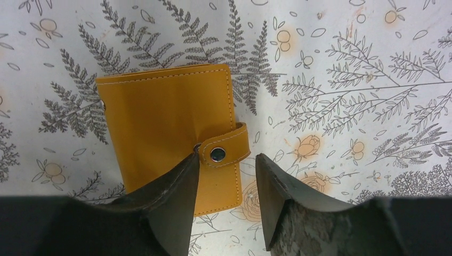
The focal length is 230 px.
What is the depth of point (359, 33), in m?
0.159
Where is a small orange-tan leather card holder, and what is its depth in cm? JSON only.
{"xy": [168, 105], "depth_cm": 13.7}
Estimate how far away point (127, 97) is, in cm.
13.2
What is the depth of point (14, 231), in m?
0.031
